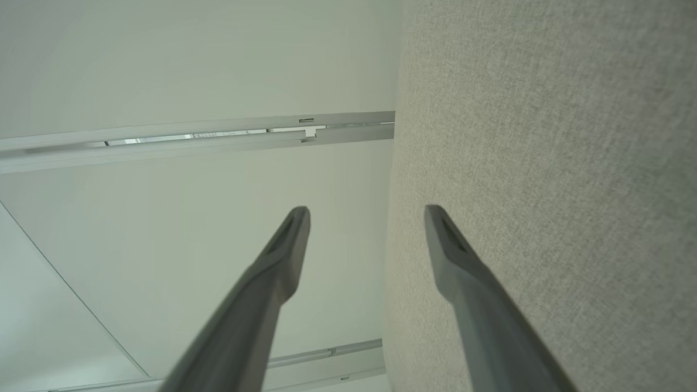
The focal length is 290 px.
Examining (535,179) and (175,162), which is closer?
(535,179)

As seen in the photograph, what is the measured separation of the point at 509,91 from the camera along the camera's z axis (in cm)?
15.4

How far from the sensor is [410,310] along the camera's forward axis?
36.3cm

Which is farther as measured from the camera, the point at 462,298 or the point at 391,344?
the point at 391,344

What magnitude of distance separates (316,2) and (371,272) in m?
0.758

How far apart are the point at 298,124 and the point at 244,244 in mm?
374

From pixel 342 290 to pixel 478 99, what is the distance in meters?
0.884

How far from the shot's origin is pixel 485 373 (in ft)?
0.205

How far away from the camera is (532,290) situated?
15.3 cm

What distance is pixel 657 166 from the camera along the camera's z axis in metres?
0.090

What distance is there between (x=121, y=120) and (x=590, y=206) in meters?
0.738

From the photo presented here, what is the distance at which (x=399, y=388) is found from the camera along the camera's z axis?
0.452m

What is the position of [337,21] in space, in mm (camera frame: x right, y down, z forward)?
(-21, -344, 558)

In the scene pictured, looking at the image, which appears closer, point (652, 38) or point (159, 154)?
point (652, 38)

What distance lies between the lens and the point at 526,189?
0.149 meters

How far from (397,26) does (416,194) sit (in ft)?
1.444

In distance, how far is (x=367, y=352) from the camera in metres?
1.163

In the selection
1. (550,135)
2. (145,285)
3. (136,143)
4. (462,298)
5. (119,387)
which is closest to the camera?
(462,298)

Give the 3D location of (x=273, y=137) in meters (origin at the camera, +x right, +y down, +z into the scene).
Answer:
(-0.171, -0.133, 0.660)

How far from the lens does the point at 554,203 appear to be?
5.25 inches

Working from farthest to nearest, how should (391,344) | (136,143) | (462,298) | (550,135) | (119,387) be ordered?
(119,387)
(136,143)
(391,344)
(550,135)
(462,298)

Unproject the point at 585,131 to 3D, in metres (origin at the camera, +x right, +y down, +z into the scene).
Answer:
(0.098, -0.027, 0.114)

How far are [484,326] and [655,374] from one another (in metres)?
0.091
